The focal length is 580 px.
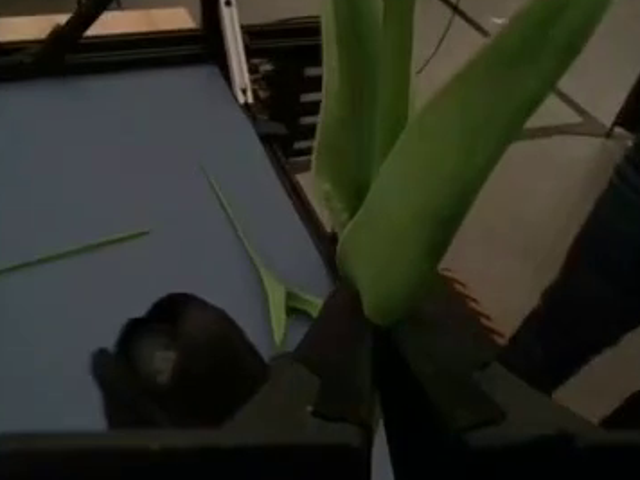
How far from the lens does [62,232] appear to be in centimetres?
55.8

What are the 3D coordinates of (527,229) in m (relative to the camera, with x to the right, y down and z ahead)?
(0.715, -0.038, 1.994)

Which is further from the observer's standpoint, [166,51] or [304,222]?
[166,51]

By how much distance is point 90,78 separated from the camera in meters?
0.76

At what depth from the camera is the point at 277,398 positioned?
2.57 inches

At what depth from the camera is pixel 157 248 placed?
0.56 m

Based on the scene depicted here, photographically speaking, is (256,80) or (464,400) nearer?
(464,400)

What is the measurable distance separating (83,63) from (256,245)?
0.39 meters

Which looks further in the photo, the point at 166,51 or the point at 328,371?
the point at 166,51

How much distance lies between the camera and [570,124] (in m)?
2.52

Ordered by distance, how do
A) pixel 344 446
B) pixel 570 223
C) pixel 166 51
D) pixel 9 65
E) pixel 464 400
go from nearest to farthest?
1. pixel 344 446
2. pixel 464 400
3. pixel 9 65
4. pixel 166 51
5. pixel 570 223

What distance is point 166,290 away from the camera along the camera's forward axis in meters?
0.53

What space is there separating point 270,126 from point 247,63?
0.539ft

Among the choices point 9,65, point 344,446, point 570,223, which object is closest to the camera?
point 344,446

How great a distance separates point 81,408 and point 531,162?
2149 millimetres

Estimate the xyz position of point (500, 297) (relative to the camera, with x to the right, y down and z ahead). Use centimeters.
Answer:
(54.4, 17.3, 175.5)

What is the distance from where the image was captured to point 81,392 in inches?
17.52

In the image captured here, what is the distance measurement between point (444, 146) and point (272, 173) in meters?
0.58

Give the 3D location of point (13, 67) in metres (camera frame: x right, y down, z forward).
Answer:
(-0.387, -0.218, 0.726)

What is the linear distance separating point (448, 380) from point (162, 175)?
603 mm

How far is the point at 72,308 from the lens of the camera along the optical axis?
0.50 meters

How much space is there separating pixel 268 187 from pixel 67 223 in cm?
20.8

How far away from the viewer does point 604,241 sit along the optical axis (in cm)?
73.1
